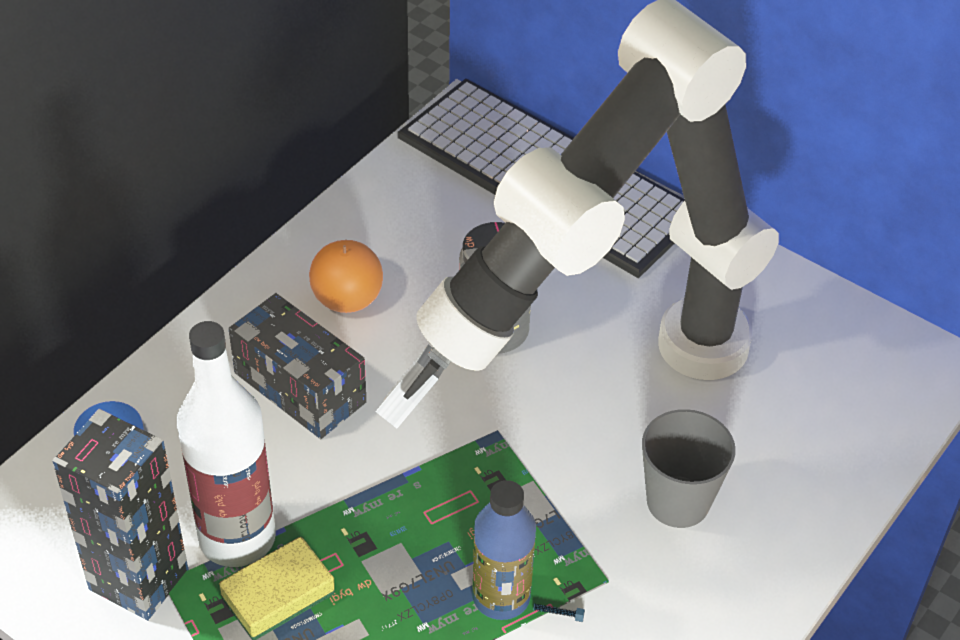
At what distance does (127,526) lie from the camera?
4.892ft

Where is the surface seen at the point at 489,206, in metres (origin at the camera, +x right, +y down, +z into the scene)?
(0.011, -0.132, 1.983)

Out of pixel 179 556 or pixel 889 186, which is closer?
pixel 179 556

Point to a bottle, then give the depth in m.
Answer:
[503,553], 1.528 m

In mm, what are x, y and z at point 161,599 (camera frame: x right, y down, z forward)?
(-303, 265, 1614)

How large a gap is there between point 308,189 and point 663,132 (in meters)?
0.80

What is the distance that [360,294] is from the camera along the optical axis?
1825 mm

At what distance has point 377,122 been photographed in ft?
7.26

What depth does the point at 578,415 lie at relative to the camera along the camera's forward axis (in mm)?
1781

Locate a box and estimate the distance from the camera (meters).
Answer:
(122,513), 1.473 meters

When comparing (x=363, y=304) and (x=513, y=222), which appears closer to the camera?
(x=513, y=222)

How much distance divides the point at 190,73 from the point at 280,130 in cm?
21.7

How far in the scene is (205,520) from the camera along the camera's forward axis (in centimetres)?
159.6

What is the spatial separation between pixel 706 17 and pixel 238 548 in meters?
0.74

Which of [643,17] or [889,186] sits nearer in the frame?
[643,17]

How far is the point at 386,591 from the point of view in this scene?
1.63 meters

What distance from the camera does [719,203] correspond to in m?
1.61

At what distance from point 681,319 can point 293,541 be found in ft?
1.59

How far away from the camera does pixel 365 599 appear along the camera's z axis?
5.330 ft
